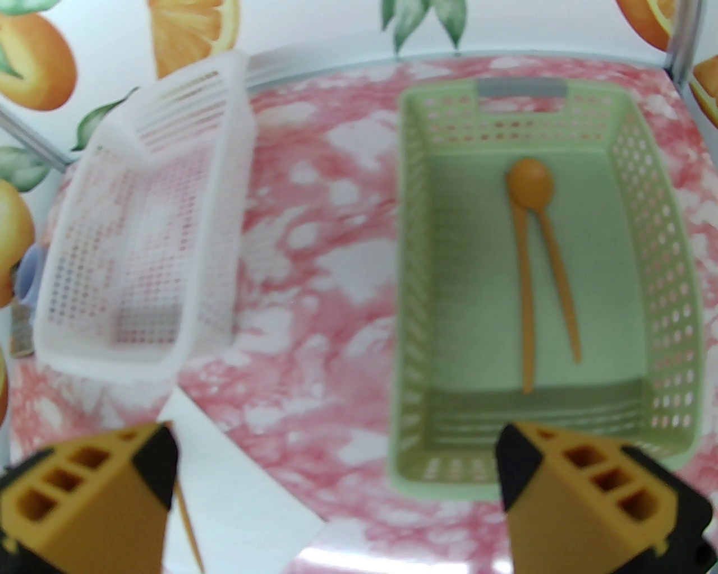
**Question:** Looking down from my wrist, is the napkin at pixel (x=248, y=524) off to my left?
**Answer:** Yes

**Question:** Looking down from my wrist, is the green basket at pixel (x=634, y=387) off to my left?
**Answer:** No

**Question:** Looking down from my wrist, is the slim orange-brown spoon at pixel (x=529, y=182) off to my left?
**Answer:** No

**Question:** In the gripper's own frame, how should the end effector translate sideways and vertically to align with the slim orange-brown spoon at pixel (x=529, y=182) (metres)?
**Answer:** Right 0.160 metres; up 0.023 metres

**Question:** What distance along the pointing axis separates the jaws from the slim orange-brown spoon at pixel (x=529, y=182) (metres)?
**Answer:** Approximately 0.223 metres

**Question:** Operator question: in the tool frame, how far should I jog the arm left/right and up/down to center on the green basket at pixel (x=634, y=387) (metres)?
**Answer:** Right 0.232 metres; down 0.092 metres

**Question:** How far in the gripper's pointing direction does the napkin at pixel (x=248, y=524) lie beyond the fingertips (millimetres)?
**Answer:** Approximately 77 millimetres

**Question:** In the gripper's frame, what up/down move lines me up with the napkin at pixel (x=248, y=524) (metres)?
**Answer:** Down 0.243 metres

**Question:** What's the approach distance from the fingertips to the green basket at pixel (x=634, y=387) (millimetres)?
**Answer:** Approximately 83 millimetres

